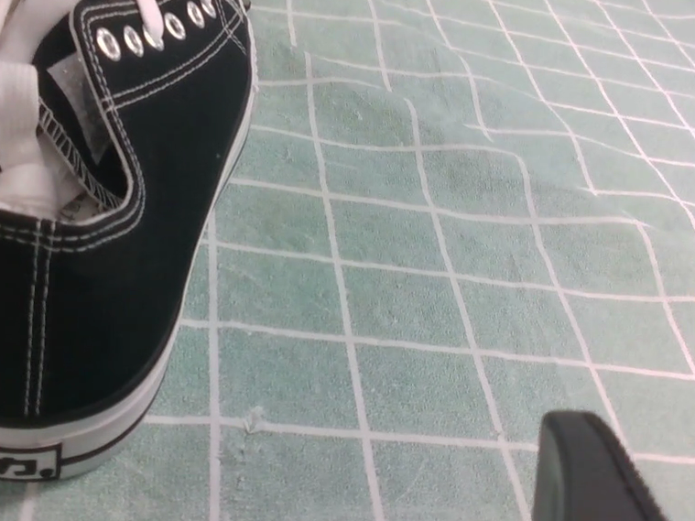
the green checked cloth near (460, 302) vs point (189, 515) nearer = point (189, 515)
farther-by point (525, 175) vs point (476, 481) (m) = 0.139
more distant: point (330, 290) or point (27, 492) = point (330, 290)
d(the green checked cloth near (460, 302), point (330, 290)) (m) = 0.052
point (169, 234) or point (533, 51) farther away = point (533, 51)
point (27, 492) / point (169, 234) distance (m) = 0.078
